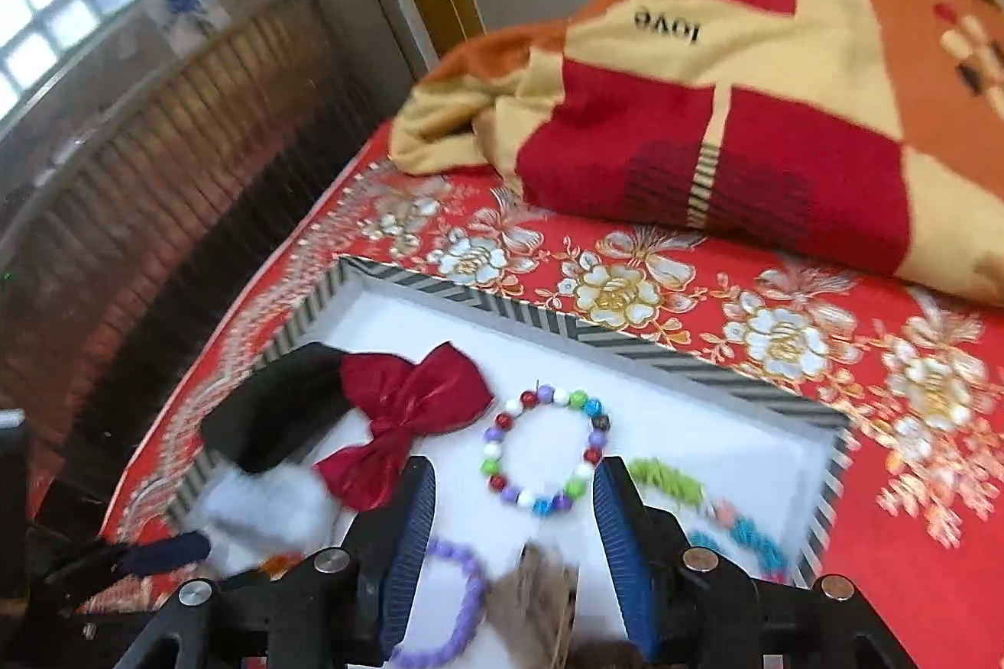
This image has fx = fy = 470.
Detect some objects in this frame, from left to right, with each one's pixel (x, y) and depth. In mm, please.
- red bow: [403, 401]; 254 mm
- colorful beaded bracelet: [575, 487]; 220 mm
- colorful beaded bracelet: [682, 489]; 204 mm

